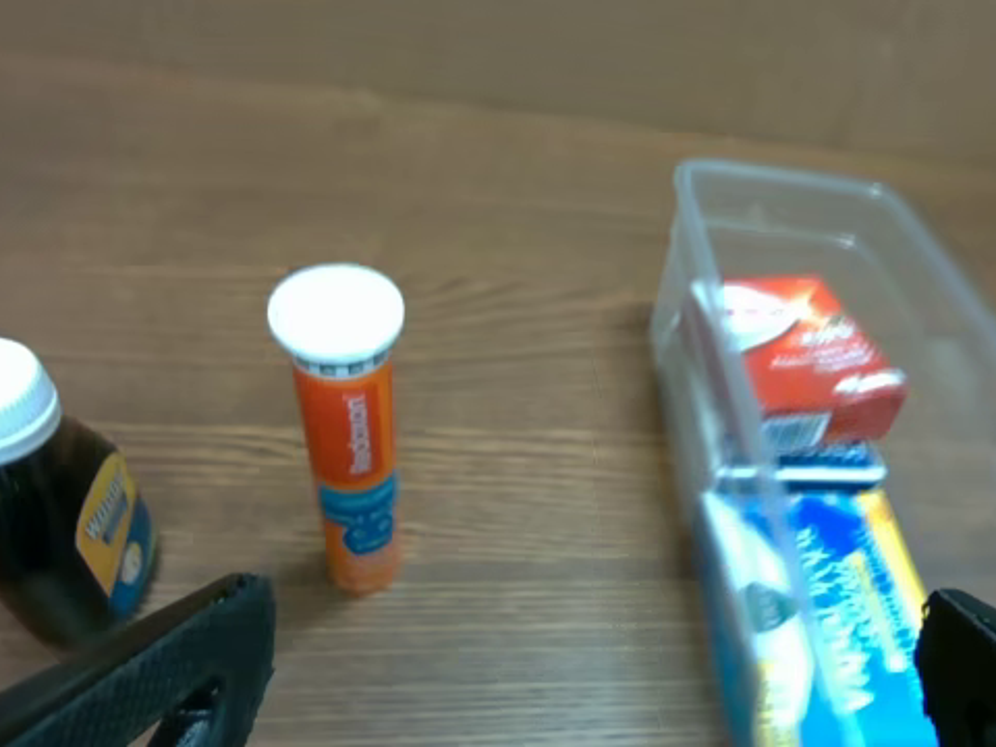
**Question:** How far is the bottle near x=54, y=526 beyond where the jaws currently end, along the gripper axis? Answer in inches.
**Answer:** 3.3in

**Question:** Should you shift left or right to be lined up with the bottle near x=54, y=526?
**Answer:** left

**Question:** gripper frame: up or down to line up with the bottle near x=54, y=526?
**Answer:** down

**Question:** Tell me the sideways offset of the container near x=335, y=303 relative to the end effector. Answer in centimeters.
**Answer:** 6.9cm left

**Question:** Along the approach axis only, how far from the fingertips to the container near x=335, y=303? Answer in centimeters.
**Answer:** 9.9cm

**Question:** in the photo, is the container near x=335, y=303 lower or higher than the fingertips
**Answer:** higher

